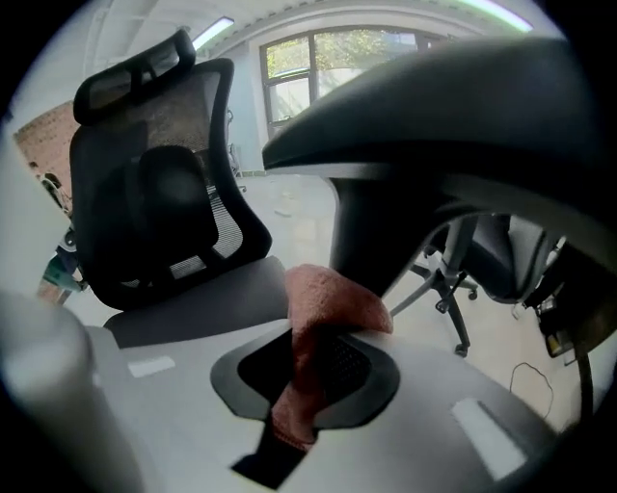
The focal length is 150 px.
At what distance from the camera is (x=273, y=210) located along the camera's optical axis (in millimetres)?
1462

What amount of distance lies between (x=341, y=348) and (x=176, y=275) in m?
0.389

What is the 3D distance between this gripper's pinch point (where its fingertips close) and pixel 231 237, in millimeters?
248

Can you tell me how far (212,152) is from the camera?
0.215 m

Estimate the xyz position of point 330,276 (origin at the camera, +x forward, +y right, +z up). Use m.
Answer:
(0.098, 0.014, -0.020)

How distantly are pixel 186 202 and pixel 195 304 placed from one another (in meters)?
0.187

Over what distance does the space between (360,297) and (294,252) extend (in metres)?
0.866

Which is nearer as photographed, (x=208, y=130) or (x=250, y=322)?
(x=250, y=322)

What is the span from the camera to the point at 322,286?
0.311 feet

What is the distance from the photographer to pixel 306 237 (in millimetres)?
1070

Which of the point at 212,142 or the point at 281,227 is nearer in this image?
the point at 212,142

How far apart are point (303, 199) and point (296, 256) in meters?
0.940

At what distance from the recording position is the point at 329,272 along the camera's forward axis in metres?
0.101

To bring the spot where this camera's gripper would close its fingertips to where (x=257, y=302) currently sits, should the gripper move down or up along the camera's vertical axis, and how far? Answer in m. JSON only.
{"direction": "down", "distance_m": 0.027}

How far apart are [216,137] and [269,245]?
10.06 inches

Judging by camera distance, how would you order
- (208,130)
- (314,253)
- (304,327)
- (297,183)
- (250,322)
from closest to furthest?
1. (304,327)
2. (250,322)
3. (208,130)
4. (314,253)
5. (297,183)

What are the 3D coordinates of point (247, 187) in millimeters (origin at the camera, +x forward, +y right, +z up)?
(2208, -1025, 1001)

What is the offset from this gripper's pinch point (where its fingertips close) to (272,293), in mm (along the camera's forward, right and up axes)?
(101, -47, -15)

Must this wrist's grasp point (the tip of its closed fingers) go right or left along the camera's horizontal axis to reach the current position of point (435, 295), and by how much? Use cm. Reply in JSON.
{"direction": "right", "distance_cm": 69.2}

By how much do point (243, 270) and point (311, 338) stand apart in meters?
0.222

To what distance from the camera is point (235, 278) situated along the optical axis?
247 millimetres

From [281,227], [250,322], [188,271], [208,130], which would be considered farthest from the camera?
[281,227]

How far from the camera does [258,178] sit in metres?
2.638

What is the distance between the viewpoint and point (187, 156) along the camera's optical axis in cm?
20.2

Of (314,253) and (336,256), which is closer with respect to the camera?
(336,256)

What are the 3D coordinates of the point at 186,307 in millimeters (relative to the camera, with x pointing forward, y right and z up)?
(200, -215, -106)

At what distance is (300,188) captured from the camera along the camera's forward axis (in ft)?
6.488
